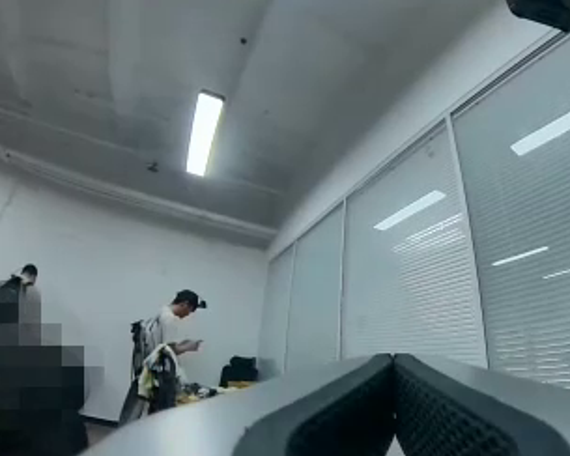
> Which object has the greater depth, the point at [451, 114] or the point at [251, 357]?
the point at [251, 357]
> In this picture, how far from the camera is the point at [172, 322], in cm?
246.4 centimetres
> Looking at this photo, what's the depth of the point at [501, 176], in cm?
85.5 centimetres
